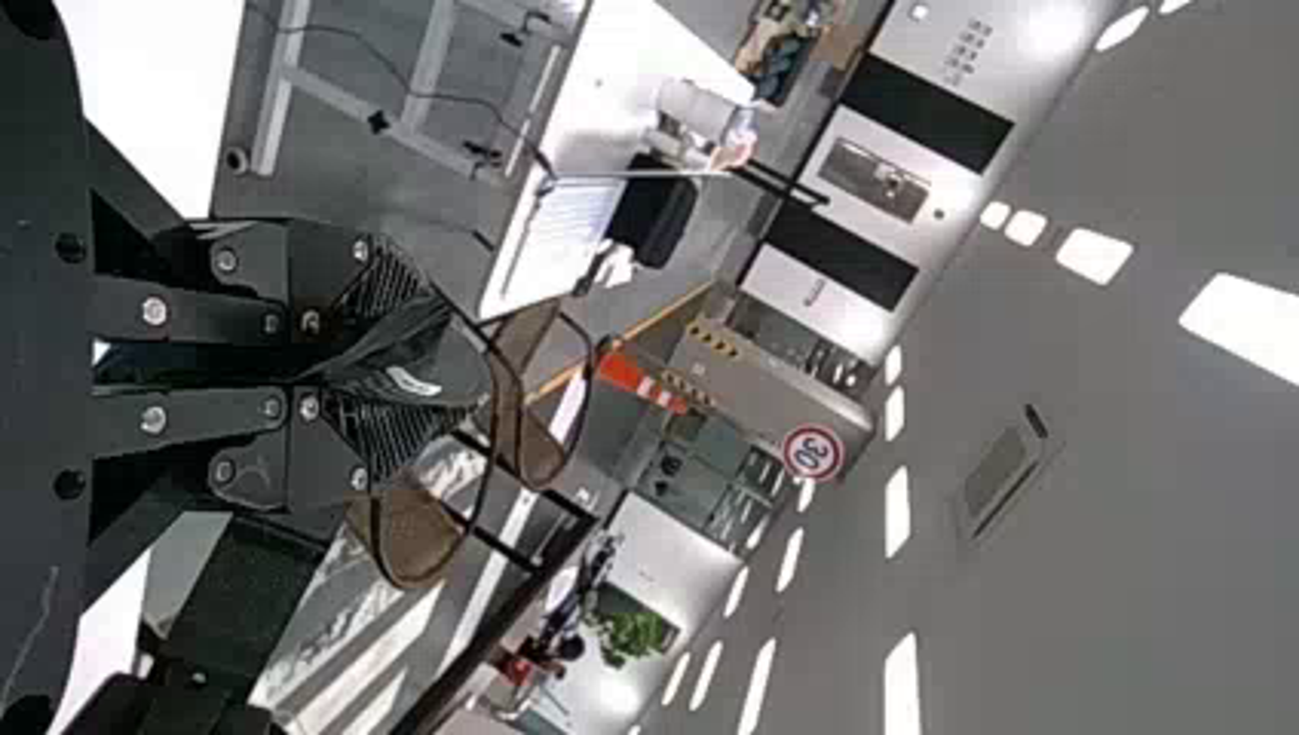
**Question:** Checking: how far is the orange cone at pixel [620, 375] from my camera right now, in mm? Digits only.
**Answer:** 5012

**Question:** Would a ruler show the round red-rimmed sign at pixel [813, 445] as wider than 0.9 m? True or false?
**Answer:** False

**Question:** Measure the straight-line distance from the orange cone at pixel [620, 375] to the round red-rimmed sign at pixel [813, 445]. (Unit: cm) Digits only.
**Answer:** 153.0

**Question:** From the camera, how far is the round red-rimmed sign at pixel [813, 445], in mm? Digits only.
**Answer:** 4925

